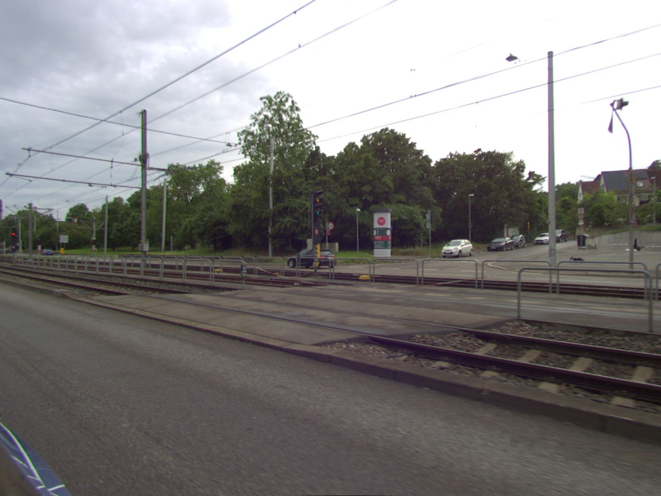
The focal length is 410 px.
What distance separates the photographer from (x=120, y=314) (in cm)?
1003

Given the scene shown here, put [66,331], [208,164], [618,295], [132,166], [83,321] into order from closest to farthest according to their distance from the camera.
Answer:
[66,331] → [83,321] → [618,295] → [132,166] → [208,164]

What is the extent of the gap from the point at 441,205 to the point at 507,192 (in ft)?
28.6

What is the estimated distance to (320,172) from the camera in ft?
155

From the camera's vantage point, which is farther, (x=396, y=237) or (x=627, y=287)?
(x=396, y=237)

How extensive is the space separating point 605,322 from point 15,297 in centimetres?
1784

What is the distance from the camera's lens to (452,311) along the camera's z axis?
8481 mm

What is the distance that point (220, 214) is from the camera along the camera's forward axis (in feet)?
160

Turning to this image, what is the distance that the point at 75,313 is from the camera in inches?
421

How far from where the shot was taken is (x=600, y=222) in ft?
210

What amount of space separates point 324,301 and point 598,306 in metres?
6.38

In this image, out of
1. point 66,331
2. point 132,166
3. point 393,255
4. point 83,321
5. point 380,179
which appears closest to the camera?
point 66,331

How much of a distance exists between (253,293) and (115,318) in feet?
13.4

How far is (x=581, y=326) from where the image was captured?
6.53m

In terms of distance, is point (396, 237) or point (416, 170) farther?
point (416, 170)

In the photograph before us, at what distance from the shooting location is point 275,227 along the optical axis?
125ft

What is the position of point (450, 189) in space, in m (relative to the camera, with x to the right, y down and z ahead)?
(17.23, -8.21, 58.46)

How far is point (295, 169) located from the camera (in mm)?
47061

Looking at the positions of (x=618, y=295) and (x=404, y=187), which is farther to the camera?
(x=404, y=187)

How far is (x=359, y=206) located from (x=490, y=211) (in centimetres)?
1834

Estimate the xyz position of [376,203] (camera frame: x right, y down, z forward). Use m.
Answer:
(6.08, -5.63, 53.25)

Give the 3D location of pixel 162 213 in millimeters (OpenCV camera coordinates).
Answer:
(-28541, -5716, 71730)

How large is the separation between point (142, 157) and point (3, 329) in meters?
24.7
